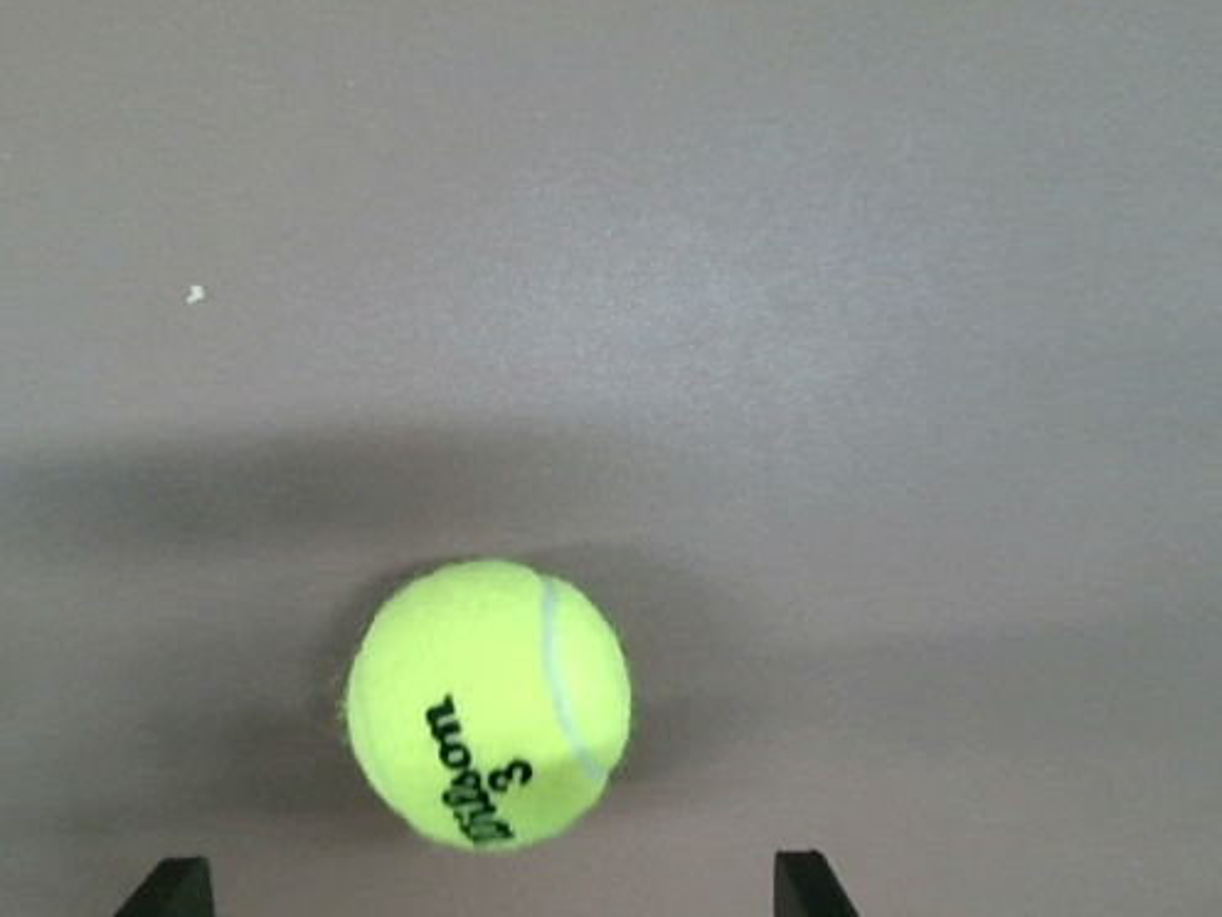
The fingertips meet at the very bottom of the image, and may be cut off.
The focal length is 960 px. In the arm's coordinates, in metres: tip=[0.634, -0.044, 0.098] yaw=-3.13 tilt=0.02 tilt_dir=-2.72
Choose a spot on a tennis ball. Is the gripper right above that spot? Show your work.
Tennis ball: pixel (489, 676)
Going straight down, the gripper lands at: (503, 782)
Gap right in the picture ≈ -0.003 m
Gap up in the picture ≈ 0.023 m
Picture right, in the arm's axes = (cos(yaw), sin(yaw)) = (cos(-3.13), sin(-3.13)) = (-1.000, -0.012)
Picture up, in the arm's axes = (-sin(yaw), cos(yaw)) = (0.012, -1.000)
Move = gap right * picture right + gap up * picture up = -0.003 * (-1.000, -0.012) + 0.023 * (0.012, -1.000) = (0.003, -0.023) m
New position = tip + move = (0.634, -0.044) + (0.003, -0.023) = (0.637, -0.067) m
Distance to move = sqrt(0.003^2 + (-0.023)^2) = 0.023 m
Lined up (within 0.02 m)? 0.023 >= 0.02, so no
